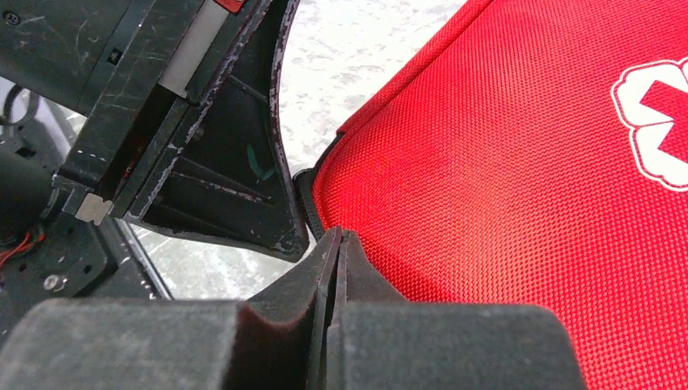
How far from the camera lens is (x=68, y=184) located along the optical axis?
0.110 metres

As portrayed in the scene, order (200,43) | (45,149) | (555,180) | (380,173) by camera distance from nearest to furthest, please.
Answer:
(200,43) < (555,180) < (380,173) < (45,149)

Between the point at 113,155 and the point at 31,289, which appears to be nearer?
the point at 113,155

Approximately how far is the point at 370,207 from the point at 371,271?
54mm

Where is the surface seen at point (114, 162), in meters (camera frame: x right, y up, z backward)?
(-0.069, 0.010, -0.116)

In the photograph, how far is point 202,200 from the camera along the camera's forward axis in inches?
5.93

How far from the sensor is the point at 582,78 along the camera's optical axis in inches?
5.80

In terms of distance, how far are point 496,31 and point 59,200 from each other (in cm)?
33.1

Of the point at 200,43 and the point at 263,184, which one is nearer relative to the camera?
the point at 200,43

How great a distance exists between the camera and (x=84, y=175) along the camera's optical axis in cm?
11.0

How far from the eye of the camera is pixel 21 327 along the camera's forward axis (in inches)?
1.31

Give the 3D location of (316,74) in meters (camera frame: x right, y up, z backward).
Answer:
(-0.023, 0.102, -0.320)

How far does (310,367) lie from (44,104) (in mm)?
444

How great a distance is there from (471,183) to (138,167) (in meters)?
0.116

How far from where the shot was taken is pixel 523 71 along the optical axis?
0.156m

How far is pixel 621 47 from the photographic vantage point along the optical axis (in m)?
0.149

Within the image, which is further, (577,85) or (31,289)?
(31,289)

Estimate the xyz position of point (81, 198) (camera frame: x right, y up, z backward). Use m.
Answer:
(-0.076, -0.001, -0.111)

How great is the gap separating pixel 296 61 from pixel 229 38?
233 mm

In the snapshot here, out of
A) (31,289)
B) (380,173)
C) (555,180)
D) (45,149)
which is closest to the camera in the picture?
(555,180)

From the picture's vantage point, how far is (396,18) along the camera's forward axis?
0.329m

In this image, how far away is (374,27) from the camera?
12.98 inches
